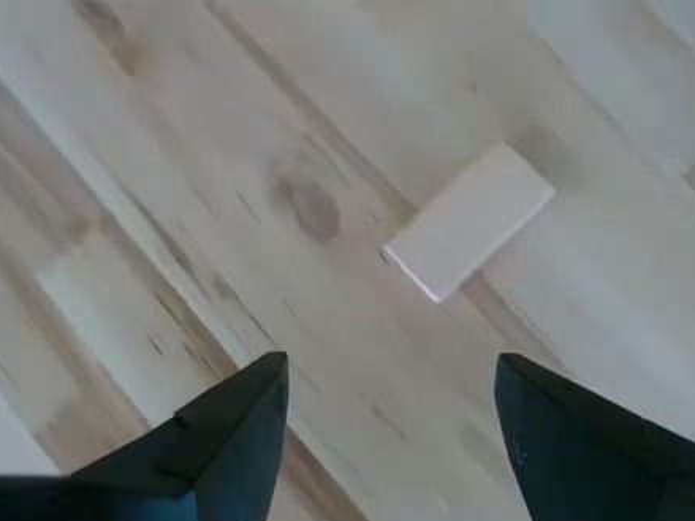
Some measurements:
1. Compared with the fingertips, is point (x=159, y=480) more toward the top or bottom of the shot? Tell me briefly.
Point (x=159, y=480) is closer to the bottom edge than the fingertips.
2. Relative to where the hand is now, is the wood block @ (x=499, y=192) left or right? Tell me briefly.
Right.
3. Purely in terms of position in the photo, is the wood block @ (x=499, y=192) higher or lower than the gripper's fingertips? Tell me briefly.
The wood block @ (x=499, y=192) is higher in the photo.
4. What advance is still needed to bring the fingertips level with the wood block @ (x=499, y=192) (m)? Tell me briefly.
Approximately 0.097 meters.
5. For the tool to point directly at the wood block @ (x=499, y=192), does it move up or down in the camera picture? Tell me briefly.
Up, in the camera frame.
